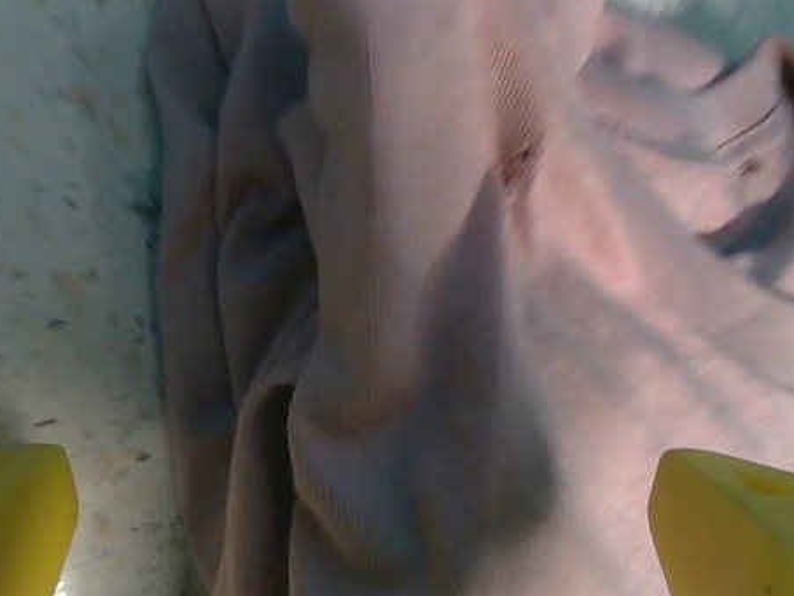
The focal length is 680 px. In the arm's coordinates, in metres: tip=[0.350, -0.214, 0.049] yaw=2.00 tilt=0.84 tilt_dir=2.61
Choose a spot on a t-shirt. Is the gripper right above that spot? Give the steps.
T-shirt: at (492, 339)
Spot straight below the gripper: (360, 483)
Gap right in the picture: about 0.015 m
Gap up in the picture: about 0.019 m
Picture right, in the arm's axes = (cos(yaw), sin(yaw)) = (cos(2.00), sin(2.00)) = (-0.416, 0.909)
Picture up, in the arm's axes = (-sin(yaw), cos(yaw)) = (-0.909, -0.416)
Move = gap right * picture right + gap up * picture up = 0.015 * (-0.416, 0.909) + 0.019 * (-0.909, -0.416) = (-0.024, 0.006) m
New position = tip + move = (0.350, -0.214) + (-0.024, 0.006) = (0.326, -0.208) m
Length of the move = sqrt((-0.024)^2 + 0.006^2) = 0.025 m
Lined up (within 0.02 m)? 0.025 >= 0.02, so no
